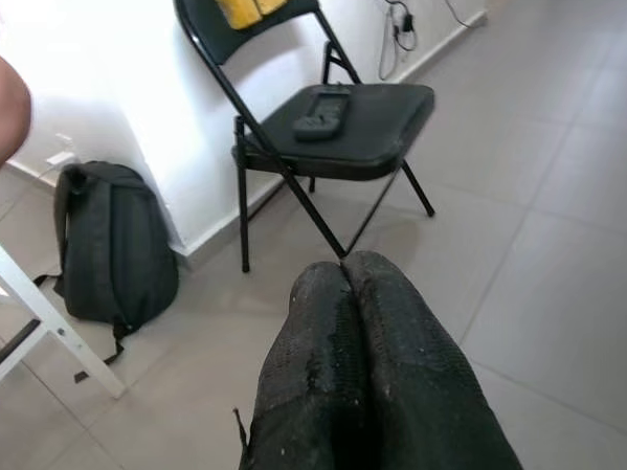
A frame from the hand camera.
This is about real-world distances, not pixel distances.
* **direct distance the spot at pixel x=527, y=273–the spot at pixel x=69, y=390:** 1120 mm
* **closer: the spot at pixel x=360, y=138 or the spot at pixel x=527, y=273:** the spot at pixel x=360, y=138
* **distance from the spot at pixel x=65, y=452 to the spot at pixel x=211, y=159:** 729 mm
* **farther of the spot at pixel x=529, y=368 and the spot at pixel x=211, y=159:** the spot at pixel x=211, y=159
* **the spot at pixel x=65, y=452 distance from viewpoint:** 876 mm
